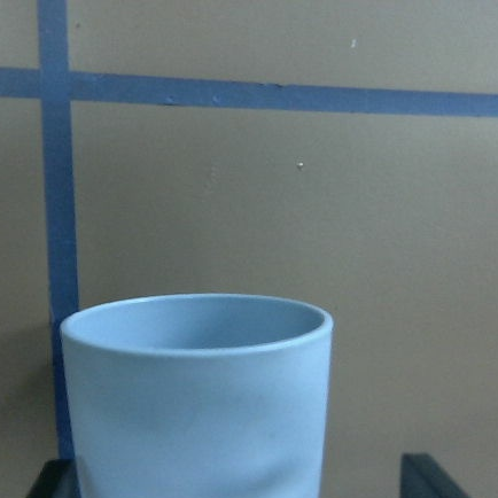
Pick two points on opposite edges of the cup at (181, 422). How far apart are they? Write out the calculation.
Actual size ≈ 7.3 cm
Edge pixels: (71, 422), (325, 422)
Apparent size = 325 − 71 = 254 px
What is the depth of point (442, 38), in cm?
22.9
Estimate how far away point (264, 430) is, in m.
0.135
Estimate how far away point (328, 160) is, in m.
0.216
